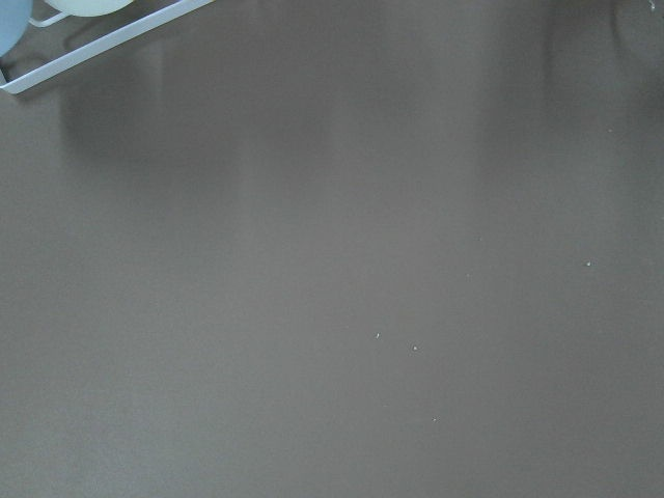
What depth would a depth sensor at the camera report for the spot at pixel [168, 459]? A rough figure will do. 13 inches
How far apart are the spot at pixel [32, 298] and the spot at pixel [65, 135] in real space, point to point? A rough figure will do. 4 inches
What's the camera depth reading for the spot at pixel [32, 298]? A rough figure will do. 13 inches
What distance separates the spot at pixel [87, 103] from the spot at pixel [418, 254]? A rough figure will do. 10 inches
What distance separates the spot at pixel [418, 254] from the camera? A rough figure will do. 13 inches
